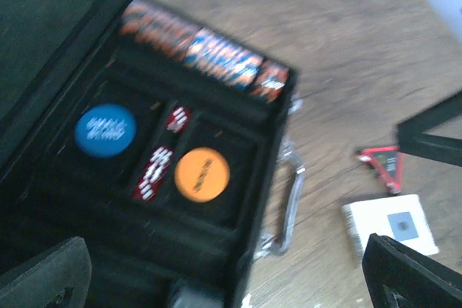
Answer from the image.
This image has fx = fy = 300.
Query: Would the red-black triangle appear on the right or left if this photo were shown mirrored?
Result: left
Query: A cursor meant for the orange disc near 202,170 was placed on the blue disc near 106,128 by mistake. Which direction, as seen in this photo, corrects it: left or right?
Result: right
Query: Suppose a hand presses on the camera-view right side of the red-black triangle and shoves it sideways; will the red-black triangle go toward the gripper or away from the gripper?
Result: toward the gripper
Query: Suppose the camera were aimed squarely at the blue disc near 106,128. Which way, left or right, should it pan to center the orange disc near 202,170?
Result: right
